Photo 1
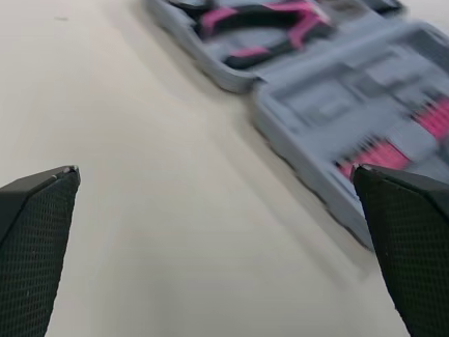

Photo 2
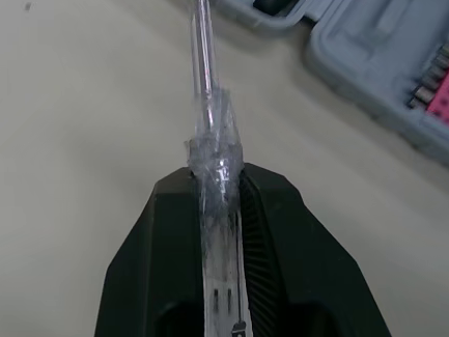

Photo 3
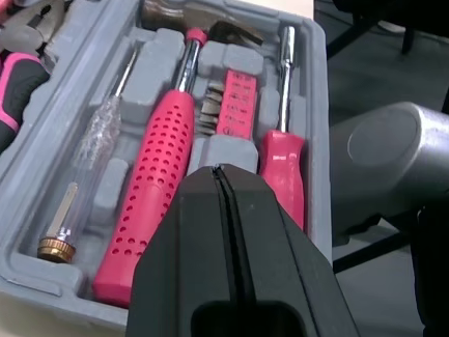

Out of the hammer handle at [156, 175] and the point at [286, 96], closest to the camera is the hammer handle at [156, 175].
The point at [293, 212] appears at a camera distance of 0.168 m.
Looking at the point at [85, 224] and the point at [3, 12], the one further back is the point at [3, 12].
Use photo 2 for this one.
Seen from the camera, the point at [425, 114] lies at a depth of 0.203 m.
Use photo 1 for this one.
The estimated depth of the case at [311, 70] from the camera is 0.269 m.
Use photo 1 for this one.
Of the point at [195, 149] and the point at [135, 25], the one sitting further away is the point at [135, 25].
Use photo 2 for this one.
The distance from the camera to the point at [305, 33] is 0.216 m.
